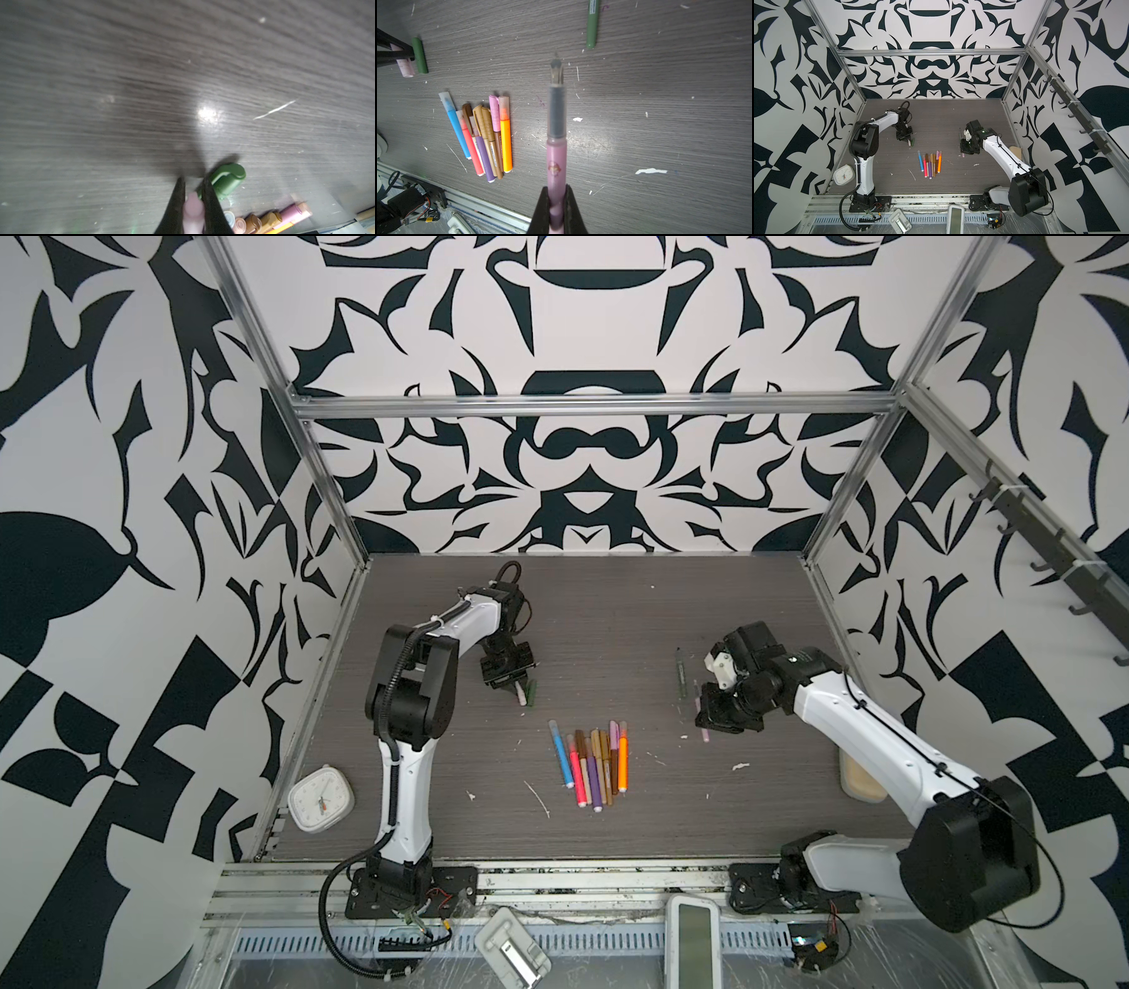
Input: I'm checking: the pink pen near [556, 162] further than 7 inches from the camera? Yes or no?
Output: no
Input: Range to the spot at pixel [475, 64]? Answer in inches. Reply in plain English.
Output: The distance between the camera and the spot at pixel [475, 64] comes out to 8.5 inches.
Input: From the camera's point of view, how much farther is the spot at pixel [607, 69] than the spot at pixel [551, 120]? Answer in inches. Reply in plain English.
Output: Compared with the spot at pixel [551, 120], the spot at pixel [607, 69] is farther from the lens by 3.3 inches.
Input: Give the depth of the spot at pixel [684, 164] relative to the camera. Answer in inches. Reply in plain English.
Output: The distance between the camera and the spot at pixel [684, 164] comes out to 6.1 inches.
